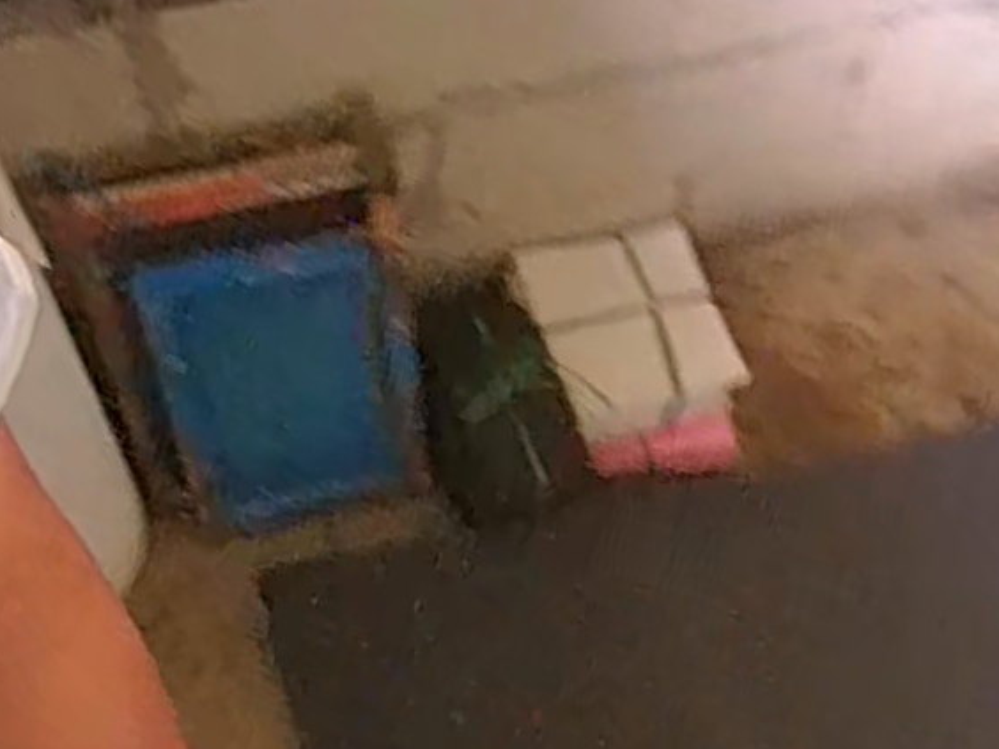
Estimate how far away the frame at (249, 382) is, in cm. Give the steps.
Edges: (194, 218), (277, 532)
Physical size ≈ 39.1 cm
Size in the image = √((277 - 194)² + (532 - 218)²) = 325 px
Focal length ≈ 1280 px
Depth = focal length × physical size / size in the image = 1280 × 39.1 / 325 = 154.0 cm
